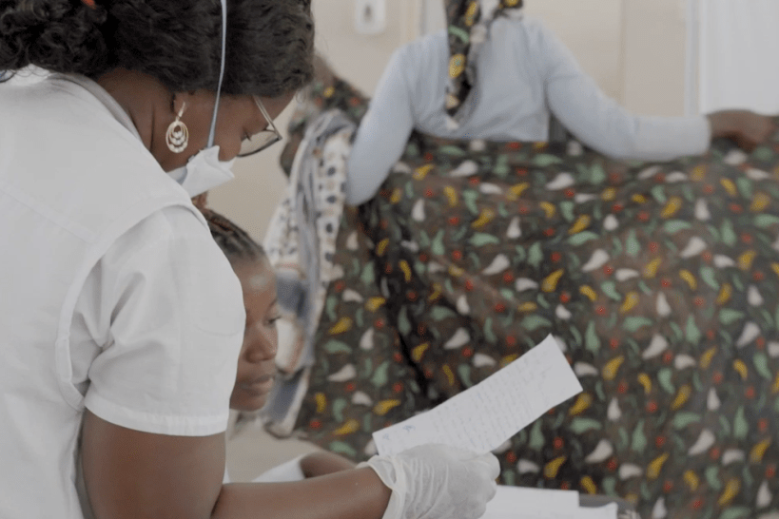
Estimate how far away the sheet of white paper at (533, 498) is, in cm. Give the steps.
Edge pixels: (488, 503), (579, 505)
Real size ≈ 12.1 cm
Apparent size = √((579 - 488)² + (505 - 503)²) = 91 px
Focal length ≈ 1300 px
Distance = focal length · real size / apparent size = 1300 · 12.1 / 91 = 172.9 cm
